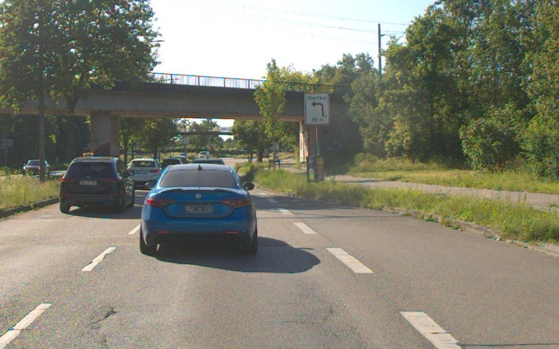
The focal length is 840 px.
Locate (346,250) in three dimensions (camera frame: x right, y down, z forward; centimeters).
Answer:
(112, 122, 1424)

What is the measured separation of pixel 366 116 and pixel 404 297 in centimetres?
5436

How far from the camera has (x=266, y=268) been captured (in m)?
12.0

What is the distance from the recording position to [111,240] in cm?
1605

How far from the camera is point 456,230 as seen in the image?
60.0 ft

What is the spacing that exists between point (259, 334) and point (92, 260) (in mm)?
5582

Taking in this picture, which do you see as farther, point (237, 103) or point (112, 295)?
point (237, 103)

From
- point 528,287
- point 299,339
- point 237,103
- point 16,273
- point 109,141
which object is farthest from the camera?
point 237,103

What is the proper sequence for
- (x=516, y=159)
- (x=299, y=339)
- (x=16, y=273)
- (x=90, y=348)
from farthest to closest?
(x=516, y=159) → (x=16, y=273) → (x=299, y=339) → (x=90, y=348)

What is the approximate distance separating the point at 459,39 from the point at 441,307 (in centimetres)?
5114

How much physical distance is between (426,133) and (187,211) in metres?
48.1

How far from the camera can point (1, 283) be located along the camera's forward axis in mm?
10356

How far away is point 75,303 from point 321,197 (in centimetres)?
2204

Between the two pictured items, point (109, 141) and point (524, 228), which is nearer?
point (524, 228)

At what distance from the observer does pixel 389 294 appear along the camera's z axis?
980cm

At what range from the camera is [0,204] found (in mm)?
21743

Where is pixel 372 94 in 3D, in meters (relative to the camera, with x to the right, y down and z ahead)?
(7.17, -5.93, 65.98)

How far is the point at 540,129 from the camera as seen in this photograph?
30.5 m

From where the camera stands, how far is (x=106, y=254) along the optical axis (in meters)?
13.5

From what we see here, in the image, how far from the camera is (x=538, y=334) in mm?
7758

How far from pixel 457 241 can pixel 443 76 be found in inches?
1695

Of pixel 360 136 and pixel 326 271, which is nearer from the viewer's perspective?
pixel 326 271

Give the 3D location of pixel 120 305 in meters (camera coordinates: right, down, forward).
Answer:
(-1.69, 1.33, 8.90)
